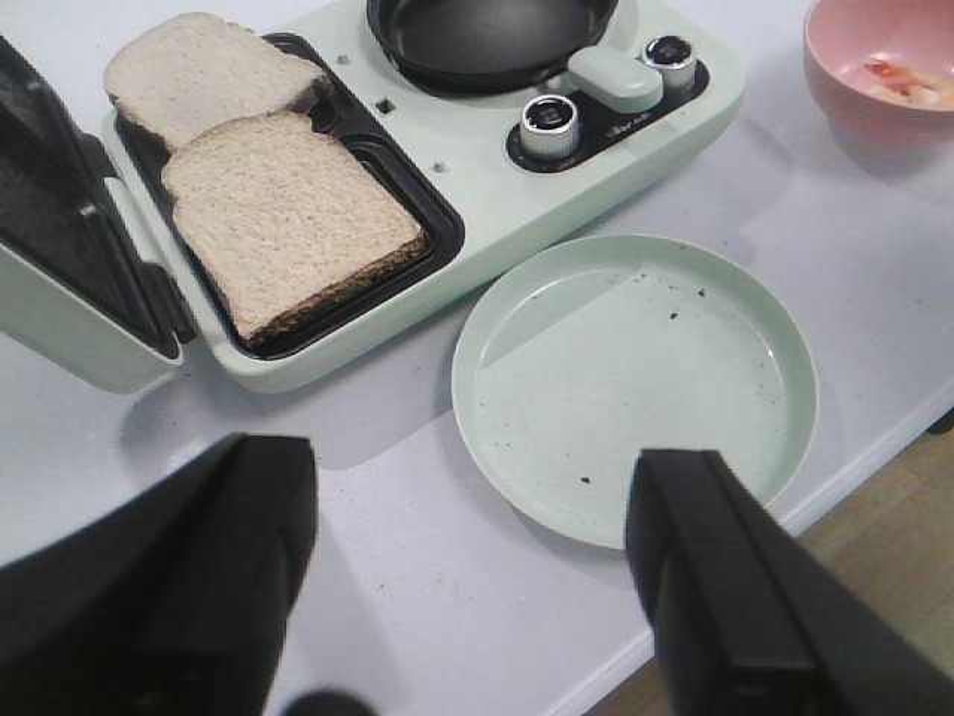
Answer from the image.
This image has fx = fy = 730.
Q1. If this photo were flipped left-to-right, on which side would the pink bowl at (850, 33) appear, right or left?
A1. left

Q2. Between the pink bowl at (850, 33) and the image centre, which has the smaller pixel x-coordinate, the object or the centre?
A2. the centre

